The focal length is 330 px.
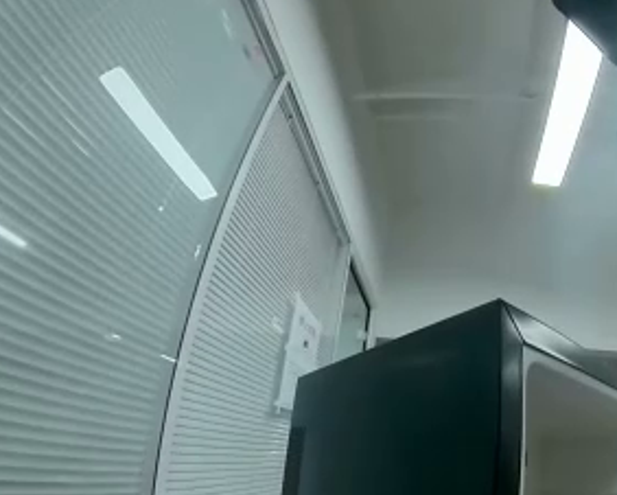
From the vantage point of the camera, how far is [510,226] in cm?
292.9

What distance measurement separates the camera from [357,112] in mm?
2378

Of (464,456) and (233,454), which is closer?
(464,456)

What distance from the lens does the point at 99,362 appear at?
0.579 metres

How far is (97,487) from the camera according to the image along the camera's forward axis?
0.487m

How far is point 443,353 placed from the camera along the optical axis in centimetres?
18.8

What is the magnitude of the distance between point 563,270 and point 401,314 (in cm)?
159.9

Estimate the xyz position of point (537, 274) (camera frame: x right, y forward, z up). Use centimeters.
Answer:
(204.7, 260.7, -12.7)

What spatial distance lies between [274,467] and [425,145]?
2.586 meters

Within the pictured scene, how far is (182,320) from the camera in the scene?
2.640 ft

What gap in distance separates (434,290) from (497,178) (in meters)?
1.149

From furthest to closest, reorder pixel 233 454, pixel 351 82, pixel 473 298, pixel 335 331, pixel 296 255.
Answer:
pixel 473 298, pixel 351 82, pixel 335 331, pixel 296 255, pixel 233 454

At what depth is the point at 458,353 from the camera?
0.176m

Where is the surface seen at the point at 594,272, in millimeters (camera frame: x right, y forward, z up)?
(2598, 2430, -40)

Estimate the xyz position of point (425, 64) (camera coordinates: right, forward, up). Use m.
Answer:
(0.750, 2.305, 1.342)

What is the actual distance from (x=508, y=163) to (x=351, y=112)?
139.7 centimetres

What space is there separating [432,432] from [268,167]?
1.191 metres

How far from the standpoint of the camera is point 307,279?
155.4 centimetres

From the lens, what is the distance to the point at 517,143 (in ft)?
7.914

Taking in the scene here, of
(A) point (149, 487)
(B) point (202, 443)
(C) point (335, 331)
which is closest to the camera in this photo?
(A) point (149, 487)

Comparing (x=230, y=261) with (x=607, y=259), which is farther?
(x=607, y=259)

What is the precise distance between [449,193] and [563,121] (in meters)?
1.441

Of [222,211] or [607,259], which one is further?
[607,259]
